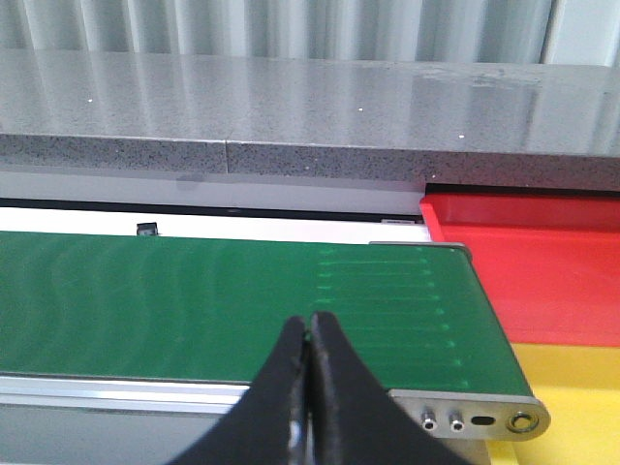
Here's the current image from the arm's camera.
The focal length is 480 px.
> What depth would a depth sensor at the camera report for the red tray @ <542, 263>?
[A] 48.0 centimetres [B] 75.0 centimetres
A
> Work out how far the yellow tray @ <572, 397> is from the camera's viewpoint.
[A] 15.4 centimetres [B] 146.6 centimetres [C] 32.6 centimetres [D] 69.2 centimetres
C
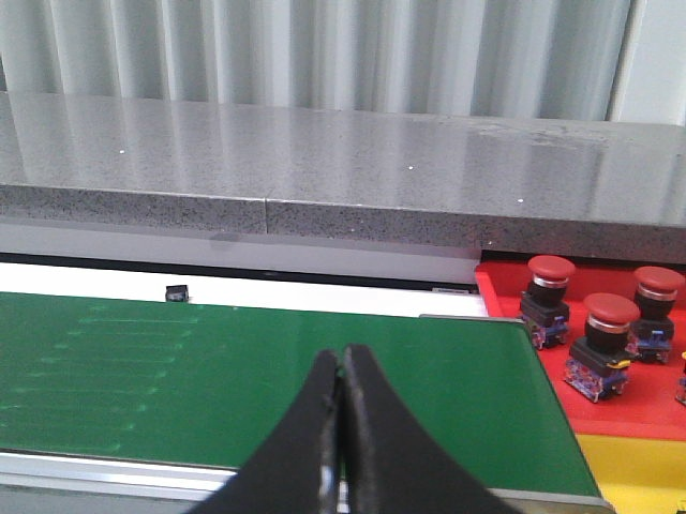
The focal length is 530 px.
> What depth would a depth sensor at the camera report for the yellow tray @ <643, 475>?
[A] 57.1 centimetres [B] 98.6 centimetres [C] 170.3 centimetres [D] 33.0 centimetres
D
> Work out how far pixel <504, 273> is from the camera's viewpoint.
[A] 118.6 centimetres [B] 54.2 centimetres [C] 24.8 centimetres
B
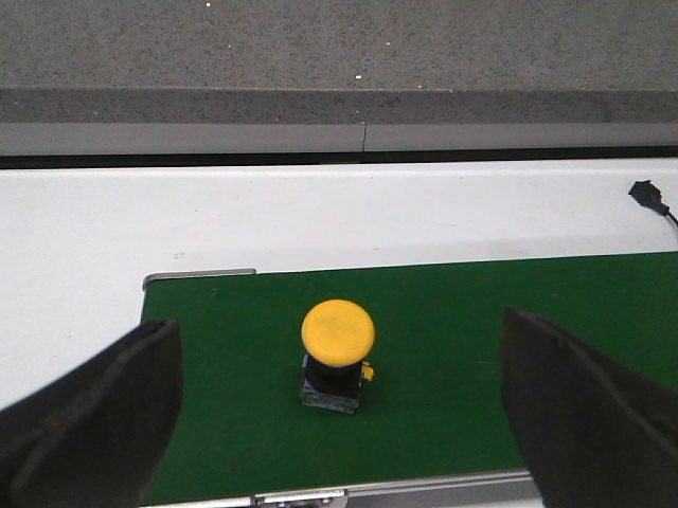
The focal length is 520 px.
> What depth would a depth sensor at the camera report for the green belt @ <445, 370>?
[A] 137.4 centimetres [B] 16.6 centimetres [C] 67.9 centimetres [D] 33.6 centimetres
D
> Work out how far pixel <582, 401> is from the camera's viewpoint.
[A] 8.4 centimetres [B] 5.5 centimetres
A
